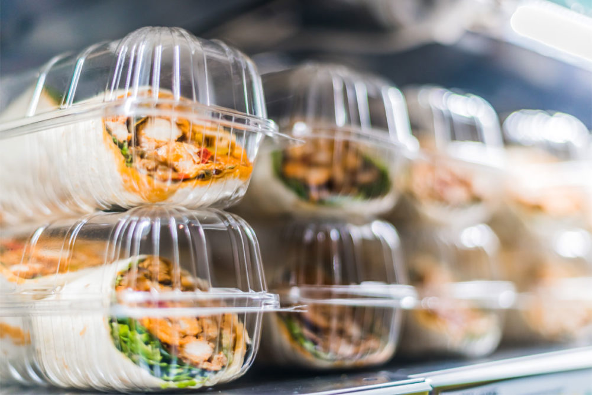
Measured across, the flour tortilla at (96, 346) comes to 68 millimetres.
The tortilla wrap at (132, 341) is roughly 68 millimetres across.
The span of the stacked food container at (332, 218) from edge to edge is 96 millimetres.
In this photo, of the tortilla wrap at (132, 341) and the ribbed plastic dome lid at (336, 102), the more distant one is the ribbed plastic dome lid.
